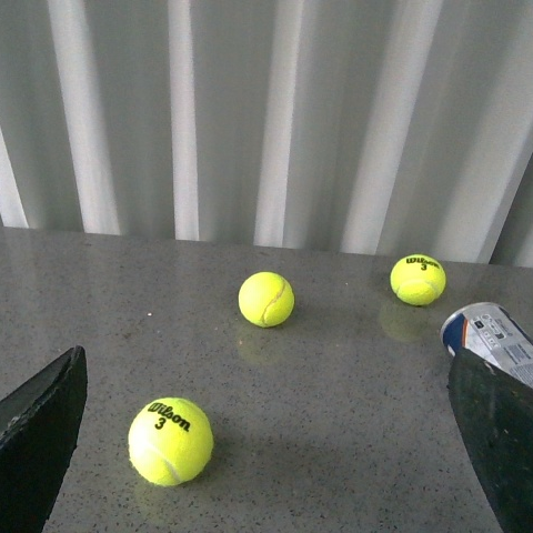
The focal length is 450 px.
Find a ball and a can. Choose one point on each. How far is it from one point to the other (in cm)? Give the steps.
Ball: at (171, 441), depth: about 33.0 cm
Can: at (482, 327), depth: about 41.6 cm
Difference across the image: about 29.3 cm
Depth difference = 41.6 - 33.0 = 8.6 cm
Total distance = sqrt(difference across the image^2 + depth difference^2) = sqrt(29.3^2 + 8.6^2) = 30.5 cm
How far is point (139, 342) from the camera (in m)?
0.509
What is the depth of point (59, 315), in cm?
54.2
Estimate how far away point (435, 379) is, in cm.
48.3
